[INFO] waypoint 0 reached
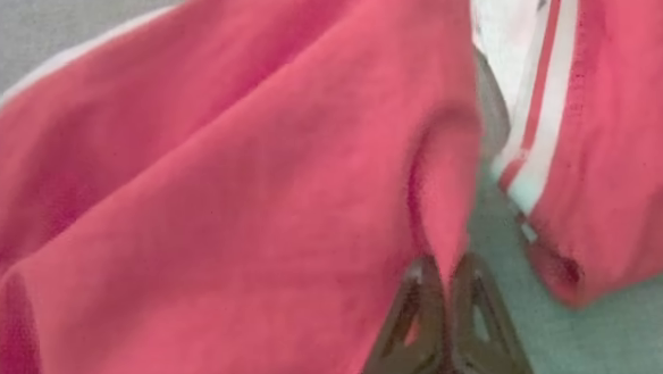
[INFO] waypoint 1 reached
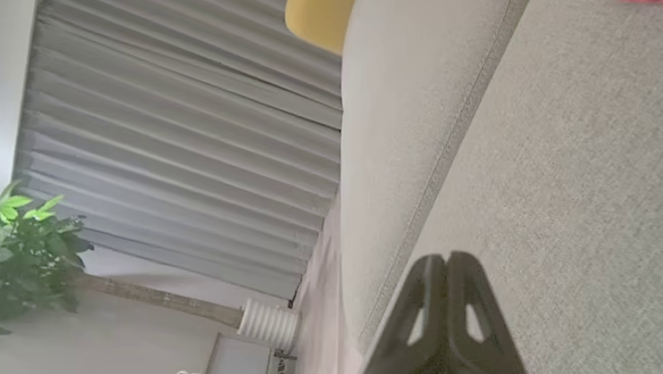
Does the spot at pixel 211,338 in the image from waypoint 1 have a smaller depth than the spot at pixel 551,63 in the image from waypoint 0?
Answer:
No
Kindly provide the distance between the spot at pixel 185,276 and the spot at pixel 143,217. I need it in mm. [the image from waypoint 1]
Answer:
526 mm
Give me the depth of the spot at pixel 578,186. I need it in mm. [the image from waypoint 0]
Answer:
143 mm
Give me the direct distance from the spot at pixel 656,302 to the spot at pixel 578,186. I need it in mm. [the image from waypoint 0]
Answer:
43 mm
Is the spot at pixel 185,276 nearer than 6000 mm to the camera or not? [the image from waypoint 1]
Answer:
Yes
